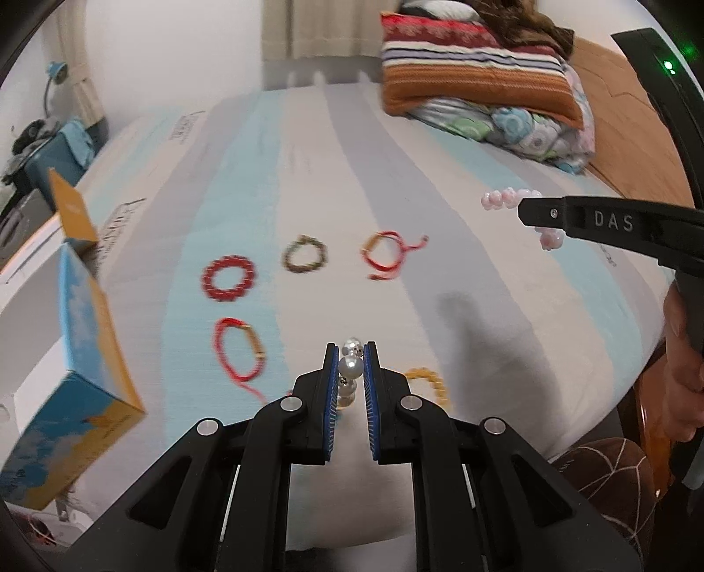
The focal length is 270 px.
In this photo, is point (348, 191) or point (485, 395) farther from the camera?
point (348, 191)

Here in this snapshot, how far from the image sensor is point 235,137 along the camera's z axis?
2.091 ft

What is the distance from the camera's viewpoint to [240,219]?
397mm

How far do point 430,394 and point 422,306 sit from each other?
0.103 metres

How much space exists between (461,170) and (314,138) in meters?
0.375

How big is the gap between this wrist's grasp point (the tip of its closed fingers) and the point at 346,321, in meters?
0.161

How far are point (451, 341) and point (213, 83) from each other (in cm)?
127.4

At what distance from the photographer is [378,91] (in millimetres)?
872

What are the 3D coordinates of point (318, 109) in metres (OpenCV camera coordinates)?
(-0.105, -0.602, 0.755)

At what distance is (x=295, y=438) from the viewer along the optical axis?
0.066 m

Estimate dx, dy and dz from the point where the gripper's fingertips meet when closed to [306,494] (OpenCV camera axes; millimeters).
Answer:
(-38, 145, 55)

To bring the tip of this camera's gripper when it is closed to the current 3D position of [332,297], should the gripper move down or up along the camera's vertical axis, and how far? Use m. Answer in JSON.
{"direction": "up", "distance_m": 0.026}

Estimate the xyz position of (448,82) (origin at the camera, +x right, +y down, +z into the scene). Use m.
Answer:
(0.293, -0.622, 0.594)

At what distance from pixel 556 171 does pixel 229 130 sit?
1.054m

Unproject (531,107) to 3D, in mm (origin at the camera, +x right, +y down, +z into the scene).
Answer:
(551, -555, 541)

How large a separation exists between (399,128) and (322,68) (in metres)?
0.578

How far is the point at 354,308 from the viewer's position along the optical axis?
30.1cm

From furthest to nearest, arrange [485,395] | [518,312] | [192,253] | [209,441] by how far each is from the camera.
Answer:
[192,253], [518,312], [485,395], [209,441]

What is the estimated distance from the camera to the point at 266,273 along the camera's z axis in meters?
0.326

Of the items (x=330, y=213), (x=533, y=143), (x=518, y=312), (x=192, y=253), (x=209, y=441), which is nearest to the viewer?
(x=209, y=441)

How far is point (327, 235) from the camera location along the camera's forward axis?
37.3 centimetres

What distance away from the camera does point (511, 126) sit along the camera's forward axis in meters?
0.598

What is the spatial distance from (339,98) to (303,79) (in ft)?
0.929

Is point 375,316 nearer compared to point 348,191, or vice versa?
point 375,316

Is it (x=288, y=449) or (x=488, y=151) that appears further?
(x=488, y=151)

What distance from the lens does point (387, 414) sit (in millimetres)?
74

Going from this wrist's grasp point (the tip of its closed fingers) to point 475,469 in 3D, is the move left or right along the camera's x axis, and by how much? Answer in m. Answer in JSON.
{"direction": "right", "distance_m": 0.035}
